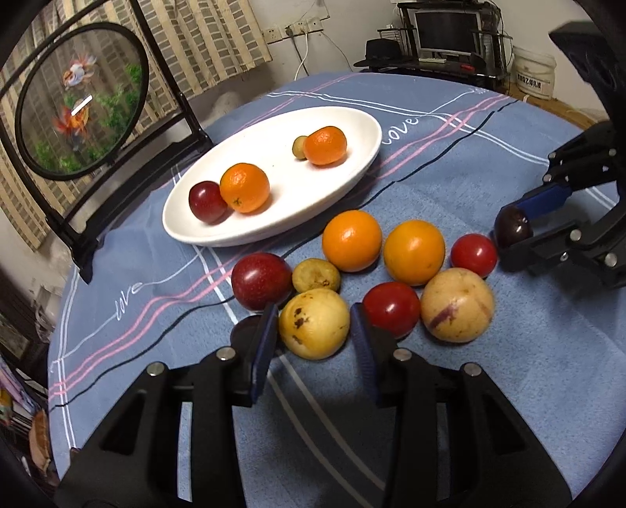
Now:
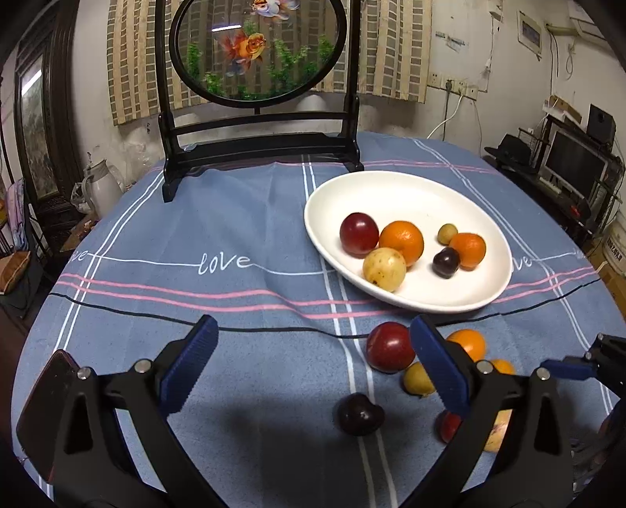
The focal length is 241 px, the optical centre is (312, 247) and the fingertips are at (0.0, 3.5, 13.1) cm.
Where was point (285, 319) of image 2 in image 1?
[172, 313]
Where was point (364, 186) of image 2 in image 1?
[217, 160]
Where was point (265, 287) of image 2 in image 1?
[153, 296]
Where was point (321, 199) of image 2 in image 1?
[178, 197]
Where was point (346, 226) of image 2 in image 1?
[192, 204]
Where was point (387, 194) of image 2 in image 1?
[240, 152]
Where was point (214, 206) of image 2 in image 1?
[115, 259]
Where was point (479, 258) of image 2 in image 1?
[339, 146]
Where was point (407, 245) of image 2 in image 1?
[243, 183]
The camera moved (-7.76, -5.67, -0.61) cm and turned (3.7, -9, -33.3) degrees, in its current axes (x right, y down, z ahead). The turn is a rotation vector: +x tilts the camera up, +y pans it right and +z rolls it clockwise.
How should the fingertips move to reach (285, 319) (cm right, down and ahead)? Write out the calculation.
Match in image 1: (172, 313)
Lens distortion: too large to triangulate
Depth ≈ 18.5 cm
Right of the camera ≈ -2.2 cm
Down from the camera ≈ 5.7 cm
From the fingertips = (right, down, depth) - fingertips = (-2.2, 5.7, 18.5) - (0.0, 3.5, 13.1) = (-2.2, 2.2, 5.4) cm
Between the fingers? no
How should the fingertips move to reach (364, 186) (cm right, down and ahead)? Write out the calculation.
Match in image 1: (217, 160)
Lens distortion: too large to triangulate
Depth ≈ 33.4 cm
Right of the camera ≈ 7.5 cm
Down from the camera ≈ -8.8 cm
From the fingertips = (right, down, depth) - fingertips = (7.5, -8.8, 33.4) - (0.0, 3.5, 13.1) = (7.5, -12.3, 20.3) cm
Between the fingers? no
